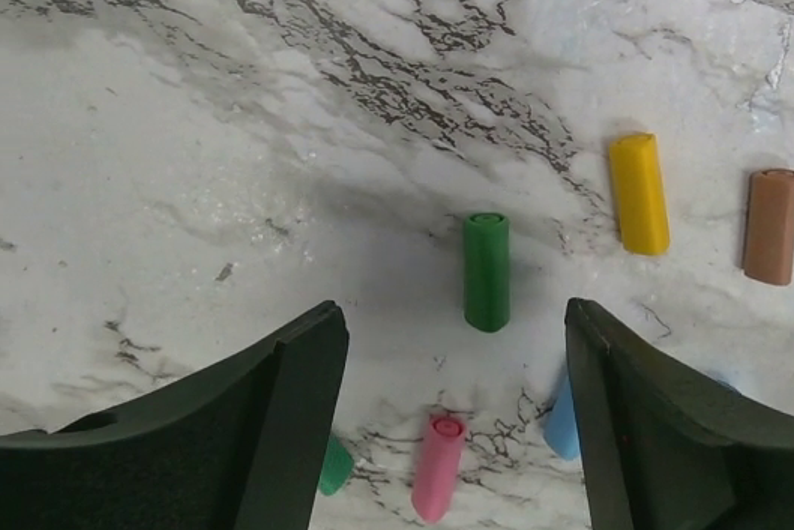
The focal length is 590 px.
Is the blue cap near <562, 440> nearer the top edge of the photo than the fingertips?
no

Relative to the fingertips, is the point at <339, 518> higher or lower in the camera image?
lower

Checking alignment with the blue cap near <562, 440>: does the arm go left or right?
right

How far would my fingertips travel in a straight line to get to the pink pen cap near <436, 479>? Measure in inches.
2.5 inches

